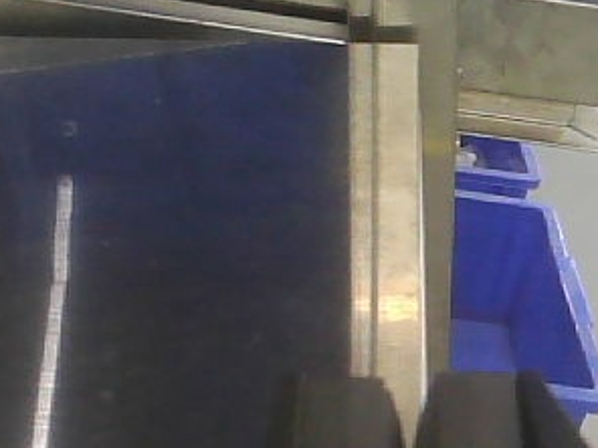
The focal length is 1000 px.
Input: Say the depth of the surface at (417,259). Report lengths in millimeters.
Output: Approximately 414 millimeters.
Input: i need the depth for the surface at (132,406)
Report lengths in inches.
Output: The camera is 12.7 inches from the surface at (132,406).
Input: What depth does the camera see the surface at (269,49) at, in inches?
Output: Maybe 22.2 inches.
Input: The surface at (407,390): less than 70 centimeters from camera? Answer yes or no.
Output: Yes
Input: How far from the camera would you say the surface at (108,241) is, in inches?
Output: Approximately 15.6 inches.
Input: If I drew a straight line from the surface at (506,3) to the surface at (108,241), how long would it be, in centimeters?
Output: About 30.9 centimeters apart.
